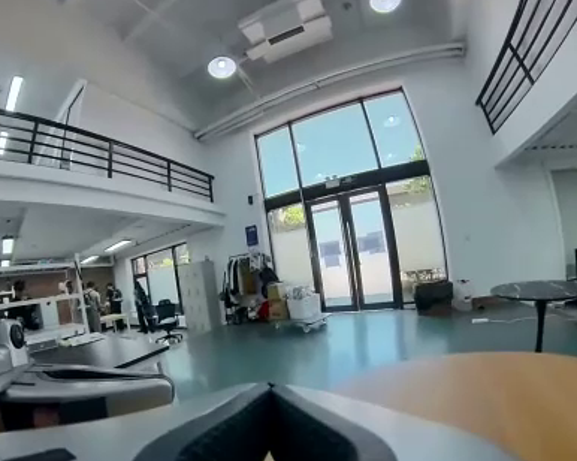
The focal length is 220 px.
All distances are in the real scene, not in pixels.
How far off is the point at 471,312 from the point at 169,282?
695.6 cm

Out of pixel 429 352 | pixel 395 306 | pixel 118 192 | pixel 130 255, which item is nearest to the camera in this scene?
pixel 429 352

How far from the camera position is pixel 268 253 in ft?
15.409

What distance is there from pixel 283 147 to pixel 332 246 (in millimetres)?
2414

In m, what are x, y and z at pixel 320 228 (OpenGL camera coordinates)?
(0.640, 0.052, -4.522)

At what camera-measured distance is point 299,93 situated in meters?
4.403

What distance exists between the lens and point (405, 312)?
3.461 m

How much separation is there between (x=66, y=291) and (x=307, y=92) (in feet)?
17.315

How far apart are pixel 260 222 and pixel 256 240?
392mm

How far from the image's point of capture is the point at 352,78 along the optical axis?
168.10 inches

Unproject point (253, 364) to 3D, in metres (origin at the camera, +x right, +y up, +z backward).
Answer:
(-0.411, -1.576, -2.338)

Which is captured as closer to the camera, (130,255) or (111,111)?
(111,111)

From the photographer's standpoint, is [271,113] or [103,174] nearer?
[103,174]

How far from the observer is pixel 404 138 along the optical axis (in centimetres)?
402.0

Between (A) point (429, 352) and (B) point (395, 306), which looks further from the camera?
(B) point (395, 306)

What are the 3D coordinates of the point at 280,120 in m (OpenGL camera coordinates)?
(-0.160, 2.444, -4.920)

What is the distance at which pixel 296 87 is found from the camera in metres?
4.264

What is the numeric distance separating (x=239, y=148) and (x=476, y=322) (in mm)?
5508

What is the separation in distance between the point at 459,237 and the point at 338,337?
2604 mm

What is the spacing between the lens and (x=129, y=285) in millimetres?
6157

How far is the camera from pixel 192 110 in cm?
498.2

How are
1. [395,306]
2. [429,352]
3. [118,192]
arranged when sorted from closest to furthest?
[429,352] < [118,192] < [395,306]

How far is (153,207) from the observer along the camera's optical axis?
11.342ft
